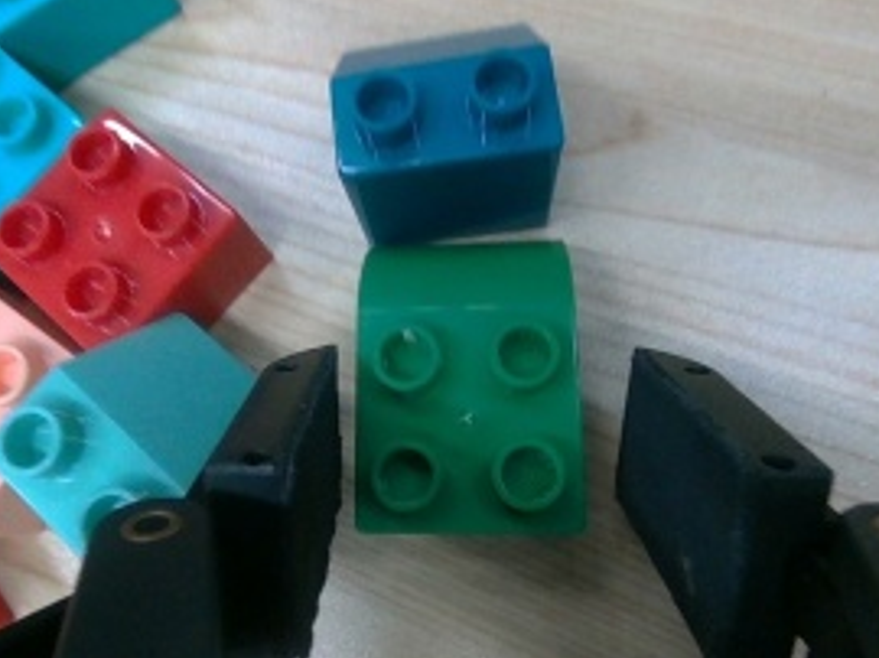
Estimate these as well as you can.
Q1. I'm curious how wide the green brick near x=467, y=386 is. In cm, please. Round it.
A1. 3

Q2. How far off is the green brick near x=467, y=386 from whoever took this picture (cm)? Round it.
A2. 9

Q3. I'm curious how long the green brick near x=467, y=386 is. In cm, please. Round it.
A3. 4

